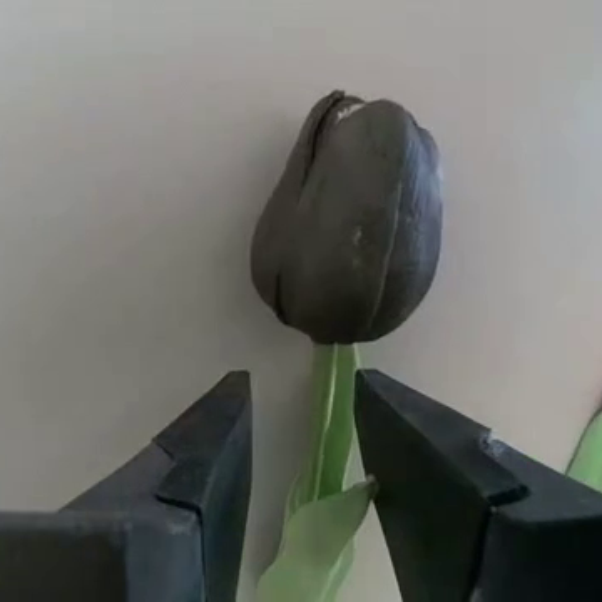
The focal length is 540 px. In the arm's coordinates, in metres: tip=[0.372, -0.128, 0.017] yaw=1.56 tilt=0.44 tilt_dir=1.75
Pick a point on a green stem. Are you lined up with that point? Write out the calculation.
Green stem: pixel (338, 418)
Going straight down, the gripper lands at: (268, 376)
Offset right in the image ≈ 0.011 m
Offset up in the image ≈ -0.009 m
Image right, in the arm's axes = (cos(yaw), sin(yaw)) = (cos(1.56), sin(1.56)) = (0.011, 1.000)
Image up, in the arm's axes = (-sin(yaw), cos(yaw)) = (-1.000, 0.011)
Move = offset right * image right + offset up * image up = 0.011 * (0.011, 1.000) + (-0.009) * (-1.000, 0.011) = (0.009, 0.011) m
Target = tip + move = (0.372, -0.128) + (0.009, 0.011) = (0.381, -0.117) m
Length of the move = sqrt(0.009^2 + 0.011^2) = 0.014 m
Lined up (within 0.02 m)? 0.014 < 0.02, so yes
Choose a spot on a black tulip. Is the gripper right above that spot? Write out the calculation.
Black tulip: pixel (345, 211)
Going straight down, the gripper lands at: (268, 376)
Offset right in the image ≈ -0.001 m
Offset up in the image ≈ 0.039 m
Image right, in the arm's axes = (cos(yaw), sin(yaw)) = (cos(1.56), sin(1.56)) = (0.011, 1.000)
Image up, in the arm's axes = (-sin(yaw), cos(yaw)) = (-1.000, 0.011)
Move = offset right * image right + offset up * image up = -0.001 * (0.011, 1.000) + 0.039 * (-1.000, 0.011) = (-0.039, -0.001) m
Target = tip + move = (0.372, -0.128) + (-0.039, -0.001) = (0.333, -0.129) m
Length of the move = sqrt((-0.039)^2 + (-0.001)^2) = 0.039 m
Lined up (within 0.02 m)? 0.039 >= 0.02, so no
